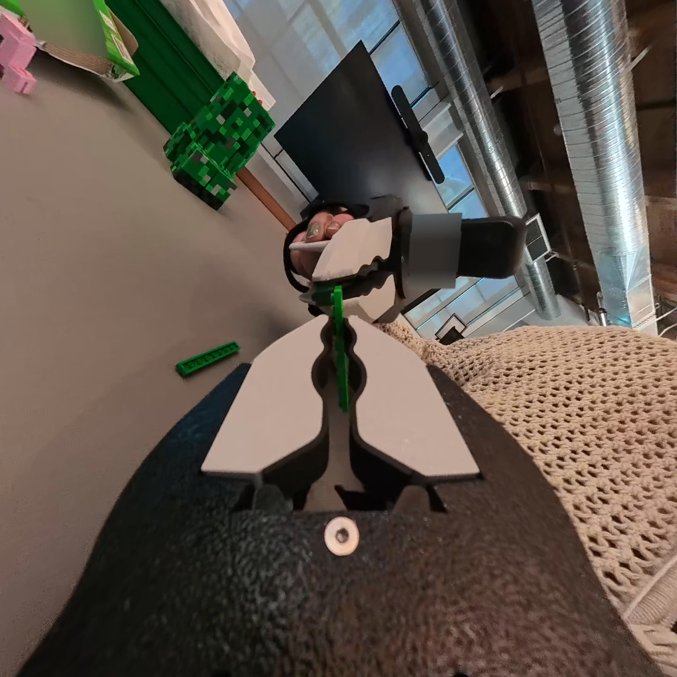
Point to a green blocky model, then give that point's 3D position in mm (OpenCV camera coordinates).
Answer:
(216, 142), at (-166, -266, 387)

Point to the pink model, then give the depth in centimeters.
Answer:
(16, 62), 20.9 centimeters

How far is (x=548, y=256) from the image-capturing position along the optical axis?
442.3cm

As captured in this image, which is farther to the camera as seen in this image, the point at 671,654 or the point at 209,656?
the point at 671,654

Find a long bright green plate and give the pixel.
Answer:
(341, 377)

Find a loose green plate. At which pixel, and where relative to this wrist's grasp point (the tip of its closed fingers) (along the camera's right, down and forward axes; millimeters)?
(207, 359), offset (-86, 23, 42)

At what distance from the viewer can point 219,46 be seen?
1.421 feet

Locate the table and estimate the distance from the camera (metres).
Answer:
(73, 256), 0.159 metres

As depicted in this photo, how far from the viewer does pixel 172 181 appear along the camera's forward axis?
1.174ft

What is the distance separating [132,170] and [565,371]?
1.491ft

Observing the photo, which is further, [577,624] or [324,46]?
[324,46]

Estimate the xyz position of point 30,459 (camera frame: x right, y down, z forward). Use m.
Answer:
(-0.100, 0.040, 0.092)

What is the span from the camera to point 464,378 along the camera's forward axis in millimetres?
322

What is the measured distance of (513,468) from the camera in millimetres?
65

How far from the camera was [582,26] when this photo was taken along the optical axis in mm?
1774

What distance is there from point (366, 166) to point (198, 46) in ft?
8.354

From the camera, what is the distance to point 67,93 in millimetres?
286

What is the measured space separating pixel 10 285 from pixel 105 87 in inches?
17.66

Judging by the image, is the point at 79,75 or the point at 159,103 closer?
the point at 79,75

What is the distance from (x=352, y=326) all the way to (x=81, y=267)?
16.0 centimetres

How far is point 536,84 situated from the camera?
2865 millimetres

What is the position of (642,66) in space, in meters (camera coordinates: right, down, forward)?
(2.379, -2.133, 2.224)
